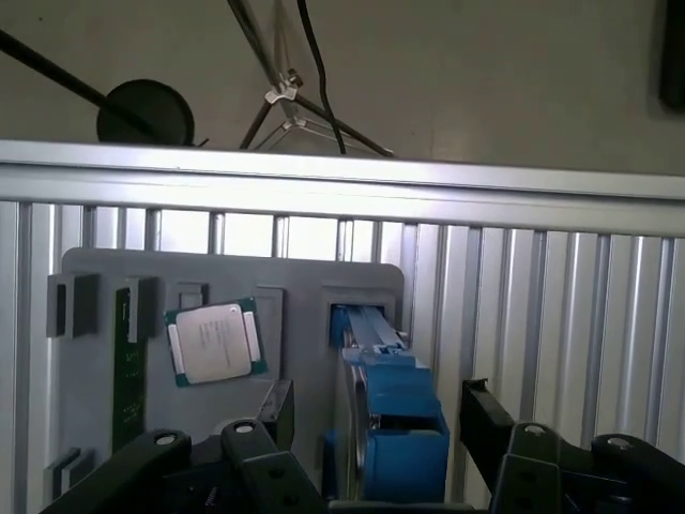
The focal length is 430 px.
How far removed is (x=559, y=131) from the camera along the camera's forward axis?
105.7cm

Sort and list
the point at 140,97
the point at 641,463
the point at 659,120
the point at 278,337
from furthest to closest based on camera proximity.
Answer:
the point at 659,120 → the point at 140,97 → the point at 278,337 → the point at 641,463

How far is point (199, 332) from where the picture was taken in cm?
24.1

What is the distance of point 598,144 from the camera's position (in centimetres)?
106.0

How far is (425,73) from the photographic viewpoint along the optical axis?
104.9 centimetres

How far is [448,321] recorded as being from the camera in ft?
0.876

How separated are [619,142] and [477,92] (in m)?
0.382

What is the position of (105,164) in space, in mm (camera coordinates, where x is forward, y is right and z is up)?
(262, -147, 61)

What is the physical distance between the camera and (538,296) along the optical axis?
0.890ft

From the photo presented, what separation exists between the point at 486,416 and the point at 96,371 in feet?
0.749

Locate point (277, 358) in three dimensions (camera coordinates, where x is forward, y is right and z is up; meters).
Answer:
(0.249, -0.038, -0.056)

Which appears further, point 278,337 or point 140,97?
point 140,97

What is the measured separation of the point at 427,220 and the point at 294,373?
0.125 m

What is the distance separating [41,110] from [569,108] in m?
1.312

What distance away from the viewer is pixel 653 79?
3.494 feet

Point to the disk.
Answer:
[391,429]

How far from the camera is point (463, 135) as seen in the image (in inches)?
41.32
